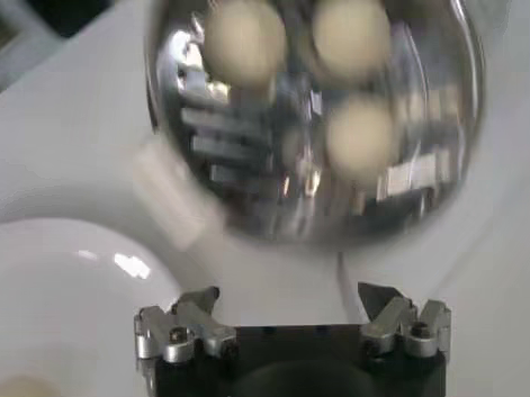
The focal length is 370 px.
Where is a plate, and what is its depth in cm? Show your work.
Position in the image: (30, 301)
Edges: (48, 219), (48, 382)
Size in pixels = 382 - 219 = 163 px
True size: about 19.1 cm
Distance from the camera = focal length * true size / size in pixels = 370 * 19.1 / 163 = 43.4 cm
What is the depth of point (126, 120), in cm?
45.5
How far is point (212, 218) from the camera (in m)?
0.287
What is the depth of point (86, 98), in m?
0.442
